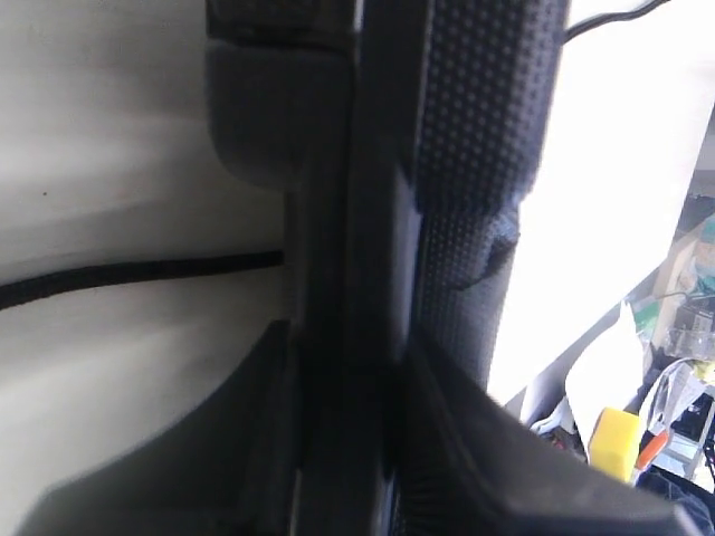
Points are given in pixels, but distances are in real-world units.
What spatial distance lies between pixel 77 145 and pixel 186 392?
118mm

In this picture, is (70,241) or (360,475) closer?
(360,475)

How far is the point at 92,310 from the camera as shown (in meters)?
0.202

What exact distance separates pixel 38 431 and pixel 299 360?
0.150m

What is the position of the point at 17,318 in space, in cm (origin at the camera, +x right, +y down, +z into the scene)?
(-11.2, 2.5, 18.4)

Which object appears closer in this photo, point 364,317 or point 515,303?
point 364,317

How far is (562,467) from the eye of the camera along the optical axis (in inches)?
2.58

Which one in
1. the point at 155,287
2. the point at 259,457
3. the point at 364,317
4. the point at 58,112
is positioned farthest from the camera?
the point at 155,287

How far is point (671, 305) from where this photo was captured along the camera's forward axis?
1.004 metres

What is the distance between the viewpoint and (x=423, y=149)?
9.0 cm

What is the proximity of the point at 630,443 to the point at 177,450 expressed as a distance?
105.7cm

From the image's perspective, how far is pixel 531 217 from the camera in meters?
0.468

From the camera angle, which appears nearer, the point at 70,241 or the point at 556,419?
the point at 70,241

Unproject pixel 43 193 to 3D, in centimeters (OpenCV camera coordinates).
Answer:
(-10.1, -1.6, 17.9)

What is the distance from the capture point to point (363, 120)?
3.55 inches

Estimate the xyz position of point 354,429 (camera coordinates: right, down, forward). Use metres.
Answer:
(0.000, 0.035, 0.104)

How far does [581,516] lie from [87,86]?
18.3cm

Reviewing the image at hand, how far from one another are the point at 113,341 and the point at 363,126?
16.4cm

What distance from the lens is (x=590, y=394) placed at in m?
0.889

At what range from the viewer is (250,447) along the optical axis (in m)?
0.068

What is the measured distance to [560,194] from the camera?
0.499 m

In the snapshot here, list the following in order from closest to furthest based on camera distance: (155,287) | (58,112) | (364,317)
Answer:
1. (364,317)
2. (58,112)
3. (155,287)
